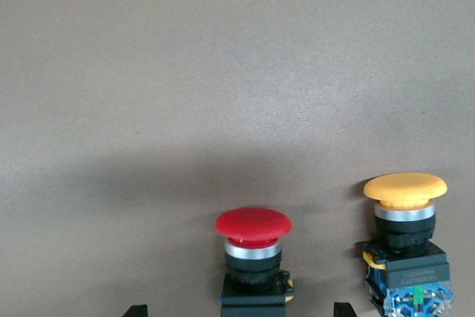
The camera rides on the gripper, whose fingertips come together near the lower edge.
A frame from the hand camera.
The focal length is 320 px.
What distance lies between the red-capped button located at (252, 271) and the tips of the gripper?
1.0in
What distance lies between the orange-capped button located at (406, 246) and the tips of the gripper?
3.5in
